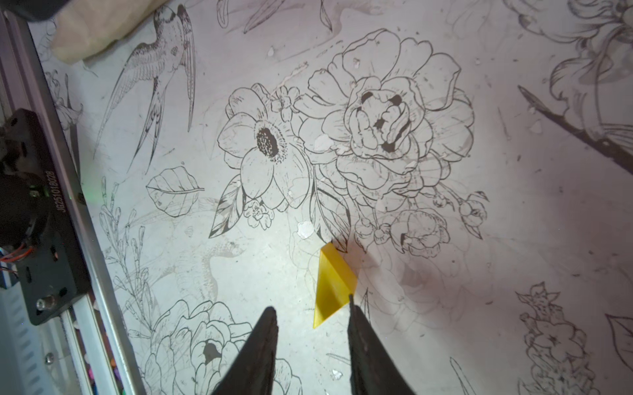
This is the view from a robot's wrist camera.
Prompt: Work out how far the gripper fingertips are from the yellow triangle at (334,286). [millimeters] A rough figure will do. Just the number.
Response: 26

